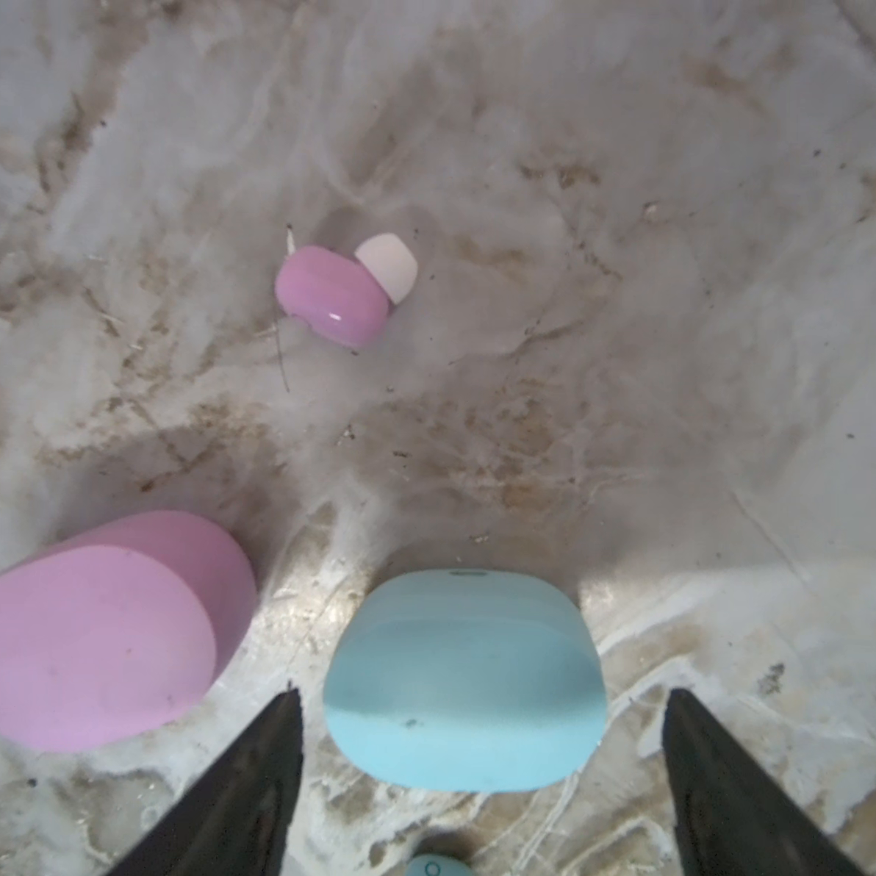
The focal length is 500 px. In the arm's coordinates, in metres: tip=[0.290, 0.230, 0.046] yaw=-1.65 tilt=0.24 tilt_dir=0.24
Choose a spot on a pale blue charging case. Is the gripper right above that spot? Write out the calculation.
Pale blue charging case: at (460, 688)
Where the gripper would land: (480, 695)
Error right in the picture: about -0.004 m
Error up in the picture: about 0.001 m
Picture right, in the arm's axes = (cos(yaw), sin(yaw)) = (cos(-1.65), sin(-1.65)) = (-0.079, -0.997)
Picture up, in the arm's axes = (-sin(yaw), cos(yaw)) = (0.997, -0.079)
Move = error right * picture right + error up * picture up = -0.004 * (-0.079, -0.997) + 0.001 * (0.997, -0.079) = (0.001, 0.004) m
Target = tip + move = (0.290, 0.230) + (0.001, 0.004) = (0.291, 0.234) m
Length of the move = sqrt(0.001^2 + 0.004^2) = 0.004 m
Lined up (within 0.02 m)? 0.004 < 0.02, so yes
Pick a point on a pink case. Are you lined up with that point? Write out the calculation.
Pink case: at (95, 634)
Where the gripper would land: (480, 695)
Error right in the picture: about -0.076 m
Error up in the picture: about 0.012 m
Picture right, in the arm's axes = (cos(yaw), sin(yaw)) = (cos(-1.65), sin(-1.65)) = (-0.079, -0.997)
Picture up, in the arm's axes = (-sin(yaw), cos(yaw)) = (0.997, -0.079)
Move = error right * picture right + error up * picture up = -0.076 * (-0.079, -0.997) + 0.012 * (0.997, -0.079) = (0.018, 0.075) m
Target = tip + move = (0.290, 0.230) + (0.018, 0.075) = (0.308, 0.305) m
Length of the move = sqrt(0.018^2 + 0.075^2) = 0.077 m
Lined up (within 0.02 m)? 0.077 >= 0.02, so no
